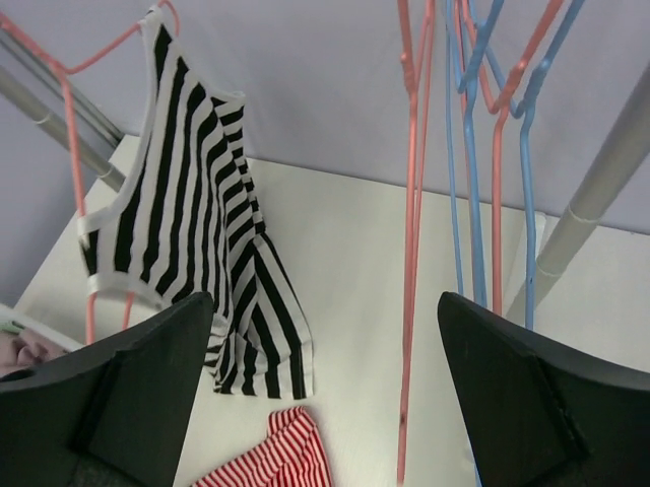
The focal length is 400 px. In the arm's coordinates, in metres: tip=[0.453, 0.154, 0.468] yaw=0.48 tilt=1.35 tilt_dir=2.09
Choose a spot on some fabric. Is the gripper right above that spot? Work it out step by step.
Fabric: at (181, 232)
Going straight down, the gripper lands at: (392, 410)
Error right in the image ≈ -0.196 m
Error up in the image ≈ 0.158 m
Image right, in the arm's axes = (cos(yaw), sin(yaw)) = (cos(0.48), sin(0.48)) = (0.887, 0.462)
Image up, in the arm's axes = (-sin(yaw), cos(yaw)) = (-0.462, 0.887)
Move = error right × image right + error up × image up = -0.196 × (0.887, 0.462) + 0.158 × (-0.462, 0.887) = (-0.247, 0.050) m
Goal = tip + move = (0.453, 0.154) + (-0.247, 0.050) = (0.206, 0.204) m
Distance to move = √((-0.247)² + 0.050²) = 0.252 m
Lined up (within 0.02 m)? 0.252 ≥ 0.02, so no
